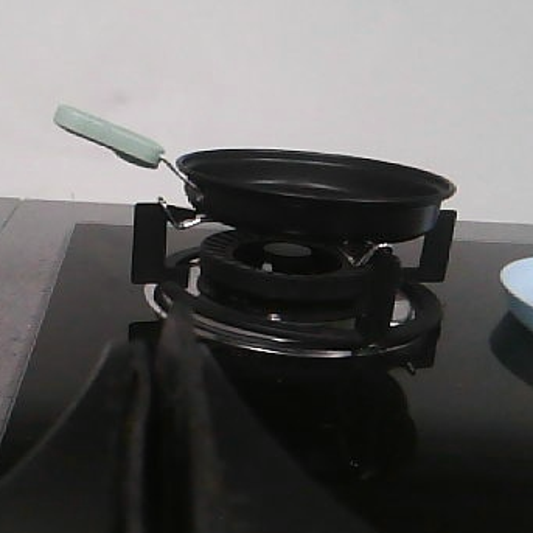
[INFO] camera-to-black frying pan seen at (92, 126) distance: 400 millimeters
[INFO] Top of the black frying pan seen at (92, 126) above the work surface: 112 millimeters
